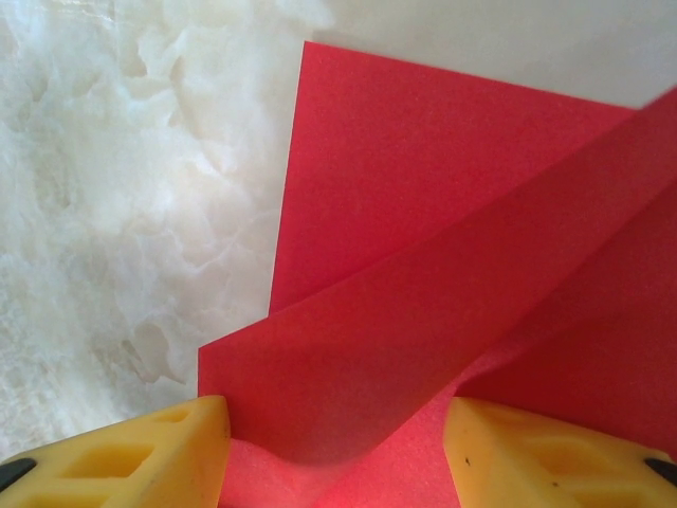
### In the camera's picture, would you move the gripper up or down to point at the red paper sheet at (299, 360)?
up

